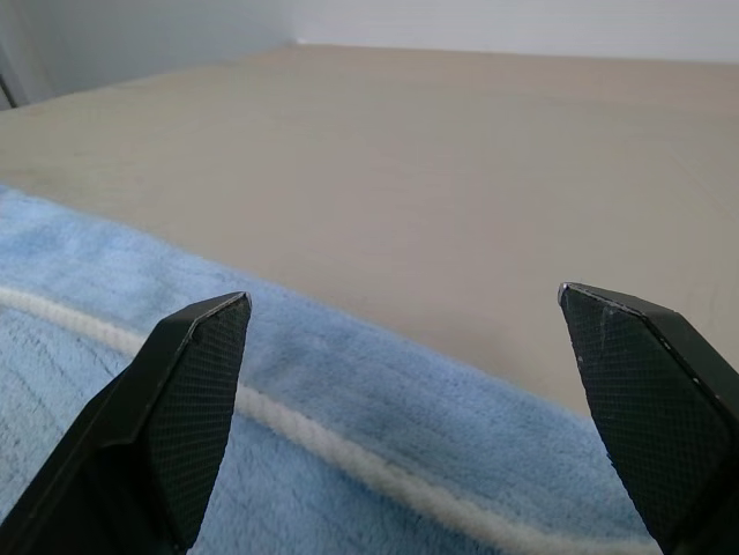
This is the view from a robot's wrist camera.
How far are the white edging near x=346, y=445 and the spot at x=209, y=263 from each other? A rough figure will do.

around 133 mm

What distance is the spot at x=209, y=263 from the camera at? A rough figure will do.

around 226 mm

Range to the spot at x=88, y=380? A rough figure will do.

around 165 mm

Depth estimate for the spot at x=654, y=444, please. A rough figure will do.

around 71 mm

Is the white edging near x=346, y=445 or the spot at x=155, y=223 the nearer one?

the white edging near x=346, y=445

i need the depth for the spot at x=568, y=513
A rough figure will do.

around 107 mm

